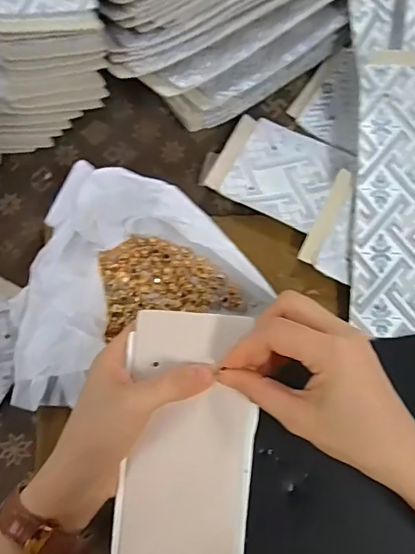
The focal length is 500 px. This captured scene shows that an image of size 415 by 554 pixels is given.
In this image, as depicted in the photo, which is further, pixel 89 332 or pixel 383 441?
pixel 89 332

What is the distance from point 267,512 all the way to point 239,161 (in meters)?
0.292

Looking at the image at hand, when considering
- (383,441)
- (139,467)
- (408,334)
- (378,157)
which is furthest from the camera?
(378,157)

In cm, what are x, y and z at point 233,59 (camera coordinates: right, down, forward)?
(2.5, -17.5, 44.5)

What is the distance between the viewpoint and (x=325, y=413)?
282 mm

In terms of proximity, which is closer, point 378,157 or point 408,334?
point 408,334

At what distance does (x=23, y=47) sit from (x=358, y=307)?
0.317 m

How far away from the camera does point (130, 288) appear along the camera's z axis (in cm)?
41.0

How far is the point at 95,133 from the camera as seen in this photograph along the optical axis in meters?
0.484

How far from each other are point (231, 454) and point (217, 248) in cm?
15.5

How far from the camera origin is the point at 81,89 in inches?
17.64

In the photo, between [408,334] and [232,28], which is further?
[232,28]

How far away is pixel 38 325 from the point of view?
375 mm

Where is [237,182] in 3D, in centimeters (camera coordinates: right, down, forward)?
(2.8, -7.5, 43.9)

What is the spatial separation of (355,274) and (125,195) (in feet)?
0.625

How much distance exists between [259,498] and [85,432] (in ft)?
0.480

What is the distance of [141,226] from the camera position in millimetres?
420

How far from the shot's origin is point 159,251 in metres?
0.420

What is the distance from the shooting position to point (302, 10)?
45.8 cm

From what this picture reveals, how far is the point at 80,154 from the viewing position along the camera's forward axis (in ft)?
1.569

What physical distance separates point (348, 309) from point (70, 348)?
21.4 cm

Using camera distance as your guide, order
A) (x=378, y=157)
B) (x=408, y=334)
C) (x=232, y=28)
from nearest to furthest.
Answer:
(x=408, y=334)
(x=378, y=157)
(x=232, y=28)

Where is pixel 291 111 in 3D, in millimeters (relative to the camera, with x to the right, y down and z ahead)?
(80, -147, 481)
